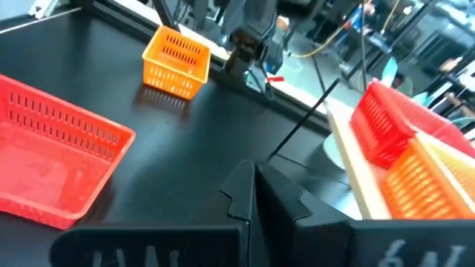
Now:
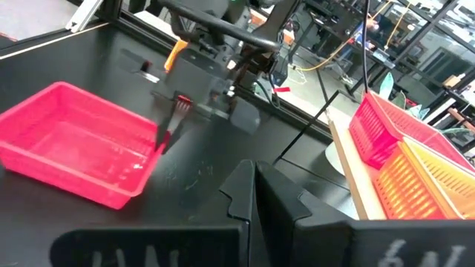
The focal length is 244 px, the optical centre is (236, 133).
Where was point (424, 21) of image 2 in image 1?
[421, 4]
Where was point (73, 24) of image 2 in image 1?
[38, 8]
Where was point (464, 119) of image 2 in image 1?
[460, 103]
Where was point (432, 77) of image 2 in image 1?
[428, 61]
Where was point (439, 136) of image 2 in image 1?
[450, 128]
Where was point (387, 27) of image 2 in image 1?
[383, 11]
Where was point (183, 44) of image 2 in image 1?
[165, 30]
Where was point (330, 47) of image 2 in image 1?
[326, 32]
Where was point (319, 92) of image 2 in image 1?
[315, 79]
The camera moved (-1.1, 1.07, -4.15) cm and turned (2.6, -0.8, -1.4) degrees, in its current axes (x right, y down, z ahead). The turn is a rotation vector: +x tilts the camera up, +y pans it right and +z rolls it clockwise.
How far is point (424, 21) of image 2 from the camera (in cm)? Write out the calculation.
In image 1: (421, 4)
Lens distortion: small
Corrected for the turn = (421, 4) rotated by (-2.6, 0.8, 1.4) degrees = (425, 21)
Shift in x = 425 - 424 = 1 px, too small to triangulate
Depth by eye: about 332.2 cm
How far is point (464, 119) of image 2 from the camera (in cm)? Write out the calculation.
In image 1: (460, 103)
Lens distortion: small
Corrected for the turn = (460, 103) rotated by (-2.6, 0.8, 1.4) degrees = (466, 119)
Shift in x = 466 - 464 = 2 px, too small to triangulate
Depth by eye: about 299.7 cm
